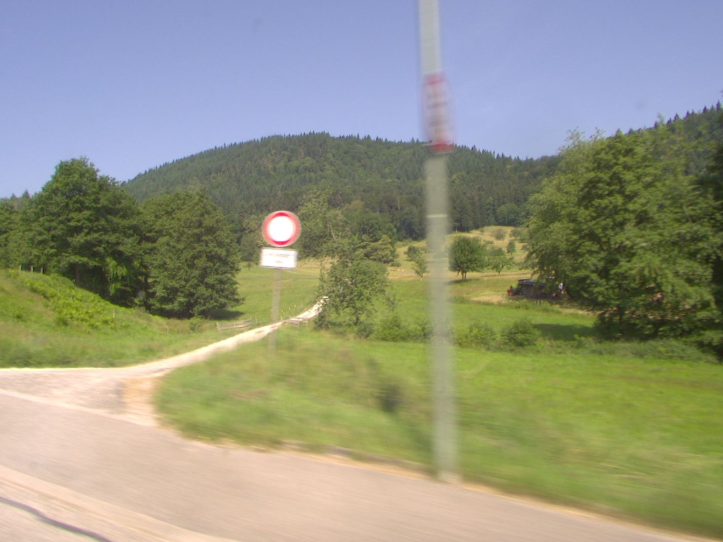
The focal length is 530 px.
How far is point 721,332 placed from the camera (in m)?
33.4

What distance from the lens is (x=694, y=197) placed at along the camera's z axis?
1483 inches

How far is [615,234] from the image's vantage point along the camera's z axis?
3692cm

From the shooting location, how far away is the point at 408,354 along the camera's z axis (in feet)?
115

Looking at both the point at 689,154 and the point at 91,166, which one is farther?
the point at 91,166

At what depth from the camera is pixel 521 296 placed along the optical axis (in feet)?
263

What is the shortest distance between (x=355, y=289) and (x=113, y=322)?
2123 cm

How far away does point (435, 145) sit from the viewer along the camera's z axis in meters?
3.94

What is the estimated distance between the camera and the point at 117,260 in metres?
66.8

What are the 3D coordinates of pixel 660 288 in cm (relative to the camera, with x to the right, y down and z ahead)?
(1860, 105, 3545)

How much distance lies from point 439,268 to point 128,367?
47.6ft

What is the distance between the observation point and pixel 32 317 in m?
28.1

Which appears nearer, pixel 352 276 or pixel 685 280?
pixel 685 280

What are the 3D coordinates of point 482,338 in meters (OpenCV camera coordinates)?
(8.82, 4.83, 40.64)

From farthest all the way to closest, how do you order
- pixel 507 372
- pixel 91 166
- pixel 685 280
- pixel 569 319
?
pixel 91 166 > pixel 569 319 > pixel 685 280 > pixel 507 372

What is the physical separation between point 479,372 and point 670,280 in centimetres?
1510

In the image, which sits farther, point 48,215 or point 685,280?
point 48,215

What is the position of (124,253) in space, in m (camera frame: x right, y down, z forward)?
(-32.33, -2.32, 69.00)

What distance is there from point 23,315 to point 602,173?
37726mm

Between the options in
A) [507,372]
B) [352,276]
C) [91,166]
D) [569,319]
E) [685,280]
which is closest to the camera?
[507,372]

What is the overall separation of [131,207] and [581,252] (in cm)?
5939

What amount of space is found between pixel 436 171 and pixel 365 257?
4682 centimetres

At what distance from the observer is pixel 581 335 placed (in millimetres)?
45350
